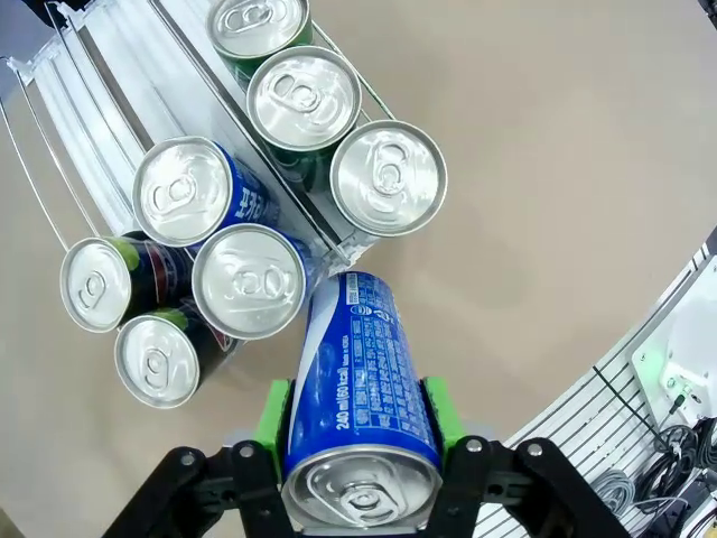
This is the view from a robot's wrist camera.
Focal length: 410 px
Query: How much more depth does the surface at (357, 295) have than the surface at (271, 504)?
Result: 4.0 in.
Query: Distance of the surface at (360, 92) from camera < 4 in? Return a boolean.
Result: False
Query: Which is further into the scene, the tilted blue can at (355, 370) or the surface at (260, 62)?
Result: The surface at (260, 62).
